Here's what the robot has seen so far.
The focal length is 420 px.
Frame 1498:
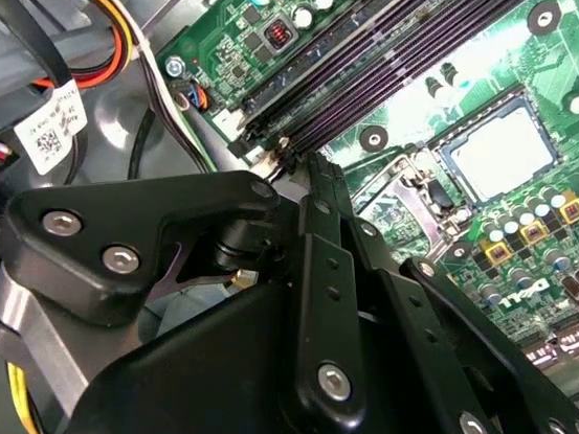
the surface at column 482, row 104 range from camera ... 16.8 centimetres
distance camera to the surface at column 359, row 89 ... 16.2 centimetres
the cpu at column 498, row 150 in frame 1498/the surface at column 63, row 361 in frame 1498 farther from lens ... The cpu at column 498, row 150 in frame 1498
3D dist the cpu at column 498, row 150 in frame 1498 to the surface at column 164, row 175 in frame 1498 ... 14.9 centimetres
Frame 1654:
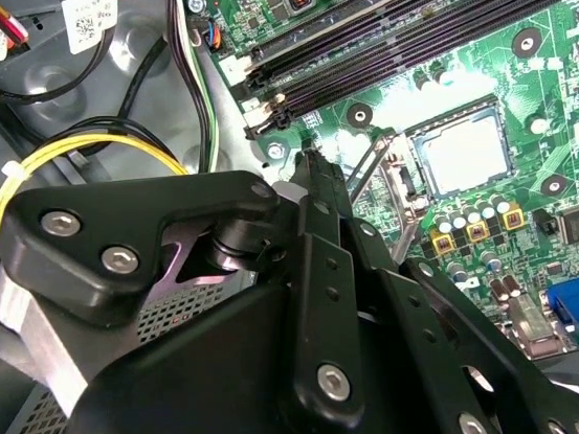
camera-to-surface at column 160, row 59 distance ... 19.2 centimetres
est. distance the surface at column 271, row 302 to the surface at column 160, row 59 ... 15.3 centimetres
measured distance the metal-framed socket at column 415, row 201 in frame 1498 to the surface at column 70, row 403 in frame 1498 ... 15.5 centimetres
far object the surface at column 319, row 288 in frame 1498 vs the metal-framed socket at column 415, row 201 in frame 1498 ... The metal-framed socket at column 415, row 201 in frame 1498
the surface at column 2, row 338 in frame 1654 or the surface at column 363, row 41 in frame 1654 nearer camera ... The surface at column 2, row 338 in frame 1654
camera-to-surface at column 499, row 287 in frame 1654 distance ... 24.2 centimetres
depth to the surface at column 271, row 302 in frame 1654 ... 8.4 centimetres
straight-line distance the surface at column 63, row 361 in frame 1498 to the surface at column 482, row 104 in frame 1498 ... 16.9 centimetres
